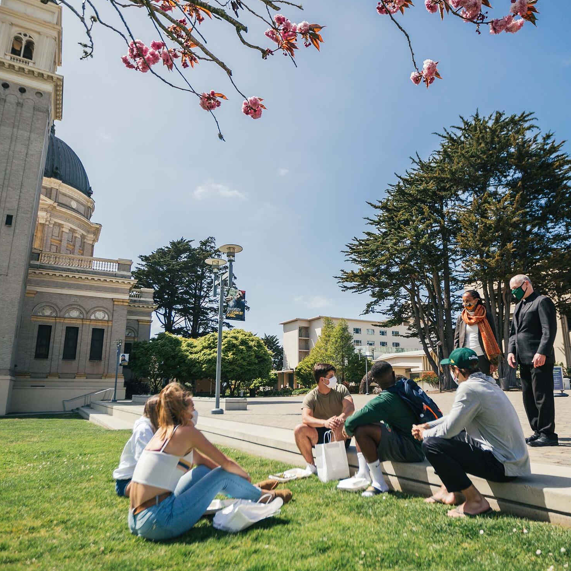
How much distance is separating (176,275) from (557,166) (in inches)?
1565

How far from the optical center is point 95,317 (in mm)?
32064

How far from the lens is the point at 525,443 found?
3.29m

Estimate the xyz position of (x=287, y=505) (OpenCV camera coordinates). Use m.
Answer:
(0.02, 2.09, 3.90)

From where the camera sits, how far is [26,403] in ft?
92.7

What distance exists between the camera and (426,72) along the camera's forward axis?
3786 millimetres

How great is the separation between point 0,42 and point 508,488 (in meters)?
38.5

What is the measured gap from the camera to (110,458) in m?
6.99

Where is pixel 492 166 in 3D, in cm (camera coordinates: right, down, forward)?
(1250, -719, 2469)

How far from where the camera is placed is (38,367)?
2984cm

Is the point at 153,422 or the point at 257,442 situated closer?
the point at 153,422

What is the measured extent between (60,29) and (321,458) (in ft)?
126

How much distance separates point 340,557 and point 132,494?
1.67m

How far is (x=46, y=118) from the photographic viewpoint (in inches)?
1179

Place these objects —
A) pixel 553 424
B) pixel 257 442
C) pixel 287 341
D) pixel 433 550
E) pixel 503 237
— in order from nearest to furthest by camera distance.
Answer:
pixel 433 550, pixel 553 424, pixel 257 442, pixel 503 237, pixel 287 341

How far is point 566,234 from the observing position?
74.7 ft

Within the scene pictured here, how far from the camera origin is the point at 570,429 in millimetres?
7037

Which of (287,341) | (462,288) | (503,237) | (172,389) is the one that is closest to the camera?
(172,389)

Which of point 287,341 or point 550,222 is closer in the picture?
point 550,222

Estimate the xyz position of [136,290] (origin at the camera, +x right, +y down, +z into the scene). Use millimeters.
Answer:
(-14035, 463, 38731)

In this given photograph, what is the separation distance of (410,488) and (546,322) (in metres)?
2.74

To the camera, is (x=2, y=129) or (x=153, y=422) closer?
(x=153, y=422)

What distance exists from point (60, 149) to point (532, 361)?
1990 inches
